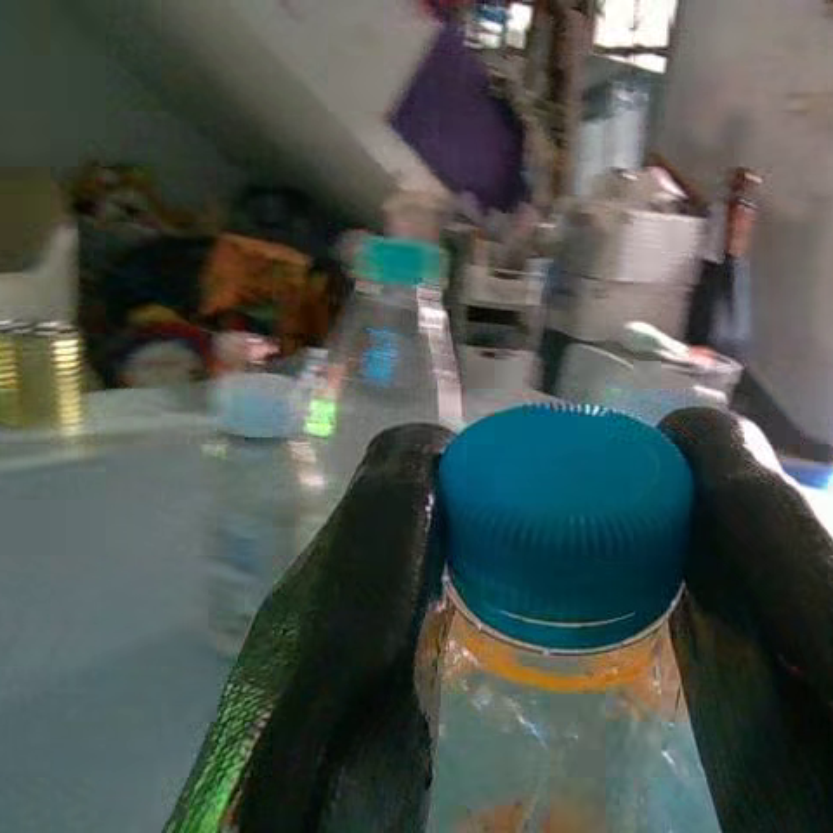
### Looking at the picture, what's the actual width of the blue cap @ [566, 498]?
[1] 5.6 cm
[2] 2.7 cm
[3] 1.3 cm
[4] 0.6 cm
[2]

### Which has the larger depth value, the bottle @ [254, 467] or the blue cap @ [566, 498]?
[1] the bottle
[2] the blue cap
[1]

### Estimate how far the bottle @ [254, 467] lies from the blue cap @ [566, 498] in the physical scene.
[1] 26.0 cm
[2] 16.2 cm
[1]

